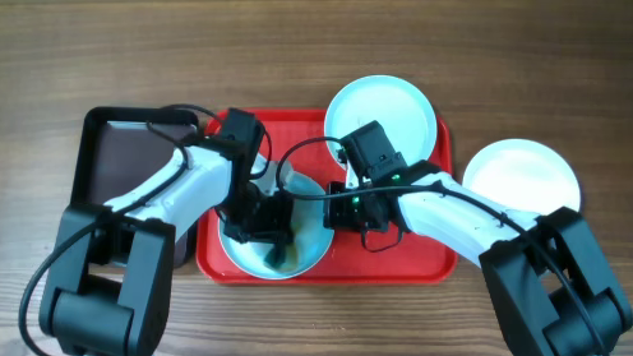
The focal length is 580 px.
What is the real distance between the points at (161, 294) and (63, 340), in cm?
9.4
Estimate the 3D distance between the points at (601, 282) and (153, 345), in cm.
38.7
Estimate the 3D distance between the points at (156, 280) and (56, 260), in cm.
8.6
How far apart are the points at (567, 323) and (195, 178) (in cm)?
37.1
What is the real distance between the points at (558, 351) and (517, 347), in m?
0.043
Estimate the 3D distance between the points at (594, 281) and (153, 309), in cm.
36.9
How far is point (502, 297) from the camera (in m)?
0.489
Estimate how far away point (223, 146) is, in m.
0.674
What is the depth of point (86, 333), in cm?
48.6
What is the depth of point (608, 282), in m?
0.486
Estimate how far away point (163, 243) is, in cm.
47.6
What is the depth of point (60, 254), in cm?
48.5
